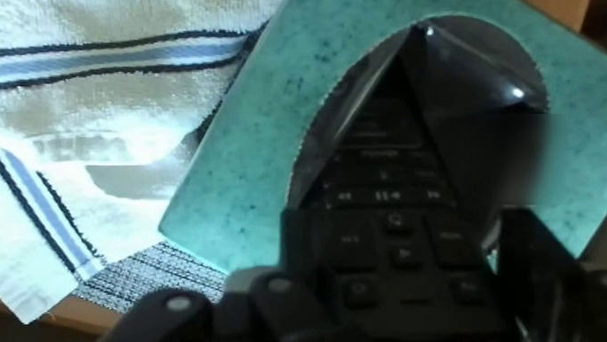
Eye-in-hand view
Compute the depth of pixel <66, 278> in camera coordinates. [cm] Answer: 31.0 cm.
Which is at less depth: the remote at <399, 256> or pixel <28, 189>? Answer: The remote at <399, 256>.
What distance is there between the remote at <399, 256> and pixel <66, 278>? [cm] Answer: 20.2 cm.
Estimate the distance that separates pixel <238, 321> and pixel <306, 148>. [cm] Answer: 7.6 cm.
Of pixel <537, 206> and pixel <586, 290>, which lies nearer to the camera? Answer: Pixel <586, 290>.
Checking: how far is pixel <537, 206> from pixel <28, 189>? [cm] Answer: 22.4 cm.
Compute the depth of pixel <306, 148> in camera coordinates. [cm] Answer: 18.8 cm.
